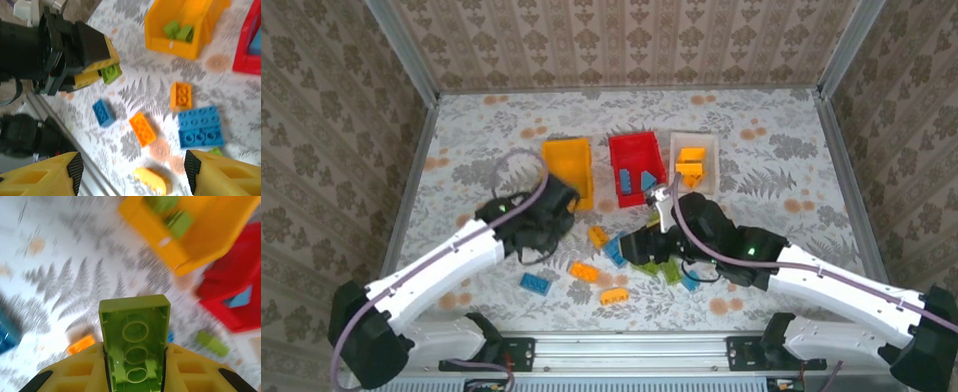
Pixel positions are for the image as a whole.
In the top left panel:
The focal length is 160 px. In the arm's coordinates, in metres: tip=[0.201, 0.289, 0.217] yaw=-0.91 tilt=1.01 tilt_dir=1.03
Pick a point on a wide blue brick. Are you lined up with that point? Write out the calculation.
Wide blue brick: at (199, 126)
Spot straight below the gripper: (196, 170)
Error right in the picture ≈ 0.021 m
Error up in the picture ≈ 0.063 m
Picture right, in the arm's axes = (cos(yaw), sin(yaw)) = (cos(-0.91), sin(-0.91)) = (0.614, -0.790)
Picture up, in the arm's axes = (-sin(yaw), cos(yaw)) = (0.790, 0.614)
Move = error right × picture right + error up × picture up = 0.021 × (0.614, -0.790) + 0.063 × (0.790, 0.614) = (0.063, 0.022) m
Target = tip + move = (0.201, 0.289) + (0.063, 0.022) = (0.264, 0.311) m
Distance to move = √(0.063² + 0.022²) = 0.067 m
Lined up (within 0.02 m)? 0.067 ≥ 0.02, so no
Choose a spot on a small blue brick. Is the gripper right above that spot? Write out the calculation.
Small blue brick: at (103, 113)
Spot straight below the gripper: (196, 170)
Error right in the picture ≈ -0.179 m
Error up in the picture ≈ 0.128 m
Picture right, in the arm's axes = (cos(yaw), sin(yaw)) = (cos(-0.91), sin(-0.91)) = (0.614, -0.790)
Picture up, in the arm's axes = (-sin(yaw), cos(yaw)) = (0.790, 0.614)
Move = error right × picture right + error up × picture up = -0.179 × (0.614, -0.790) + 0.128 × (0.790, 0.614) = (-0.009, 0.220) m
Target = tip + move = (0.201, 0.289) + (-0.009, 0.220) = (0.192, 0.509) m
Distance to move = √((-0.009)² + 0.220²) = 0.220 m
Lined up (within 0.02 m)? 0.220 ≥ 0.02, so no
